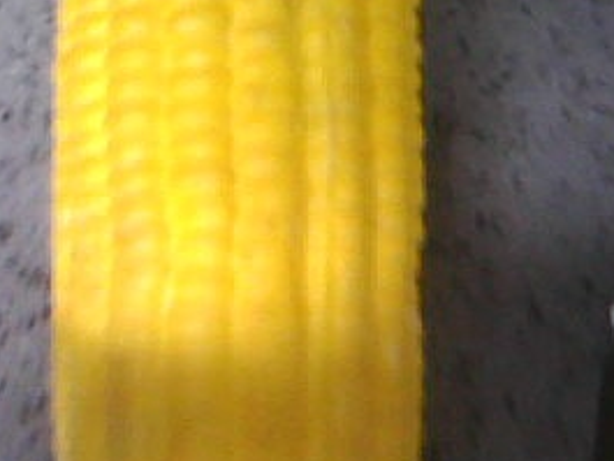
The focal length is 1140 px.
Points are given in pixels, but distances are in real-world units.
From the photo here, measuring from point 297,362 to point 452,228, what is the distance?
5.6 cm

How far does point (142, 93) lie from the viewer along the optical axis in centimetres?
14.2

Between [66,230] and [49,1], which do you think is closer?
[66,230]

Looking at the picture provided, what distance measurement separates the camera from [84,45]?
0.487 ft

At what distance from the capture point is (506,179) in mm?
187

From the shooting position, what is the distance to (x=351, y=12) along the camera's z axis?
0.476ft

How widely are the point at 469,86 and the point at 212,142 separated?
0.063 m

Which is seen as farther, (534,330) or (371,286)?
(534,330)

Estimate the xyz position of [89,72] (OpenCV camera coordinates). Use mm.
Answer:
(-29, -21, 147)

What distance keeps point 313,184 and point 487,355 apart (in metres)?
0.056

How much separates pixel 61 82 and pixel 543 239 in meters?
0.081

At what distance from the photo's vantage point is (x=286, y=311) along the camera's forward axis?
13.8cm

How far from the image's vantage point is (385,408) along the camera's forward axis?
142mm

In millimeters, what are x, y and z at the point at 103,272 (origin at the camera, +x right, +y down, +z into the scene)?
(-26, 5, 142)

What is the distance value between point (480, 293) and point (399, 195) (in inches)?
1.67

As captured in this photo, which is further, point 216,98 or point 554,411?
point 554,411

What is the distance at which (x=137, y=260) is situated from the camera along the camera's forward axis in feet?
0.458

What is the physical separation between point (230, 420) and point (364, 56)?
0.049m

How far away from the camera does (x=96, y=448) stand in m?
0.140

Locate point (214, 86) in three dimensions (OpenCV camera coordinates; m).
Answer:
(-0.012, -0.018, 0.141)

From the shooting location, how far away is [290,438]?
136 mm
